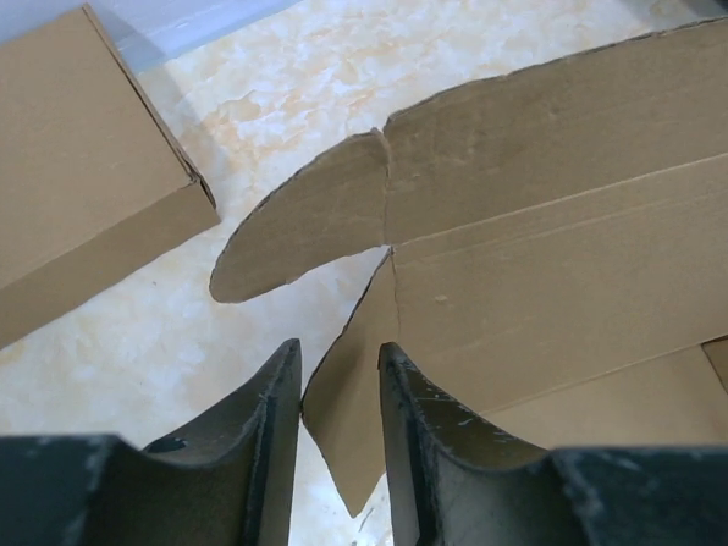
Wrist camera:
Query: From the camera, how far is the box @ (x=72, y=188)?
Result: 331 mm
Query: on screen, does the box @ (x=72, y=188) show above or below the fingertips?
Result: above
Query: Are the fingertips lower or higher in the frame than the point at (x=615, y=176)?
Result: lower
